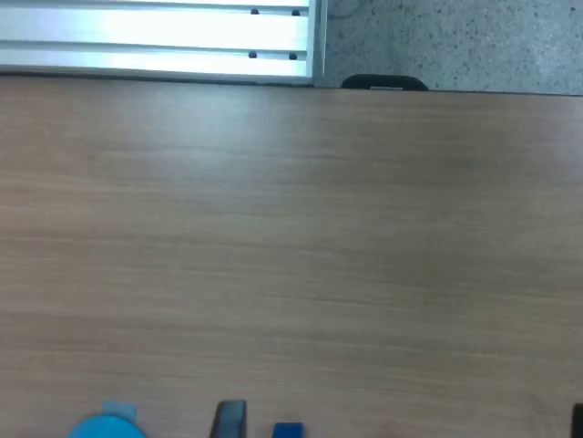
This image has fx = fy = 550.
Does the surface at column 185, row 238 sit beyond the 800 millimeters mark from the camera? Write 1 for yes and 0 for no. 0
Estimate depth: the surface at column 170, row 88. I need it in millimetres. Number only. 471
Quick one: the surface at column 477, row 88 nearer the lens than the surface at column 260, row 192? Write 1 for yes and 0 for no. 0
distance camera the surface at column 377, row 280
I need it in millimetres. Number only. 486
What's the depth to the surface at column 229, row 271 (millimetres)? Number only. 493
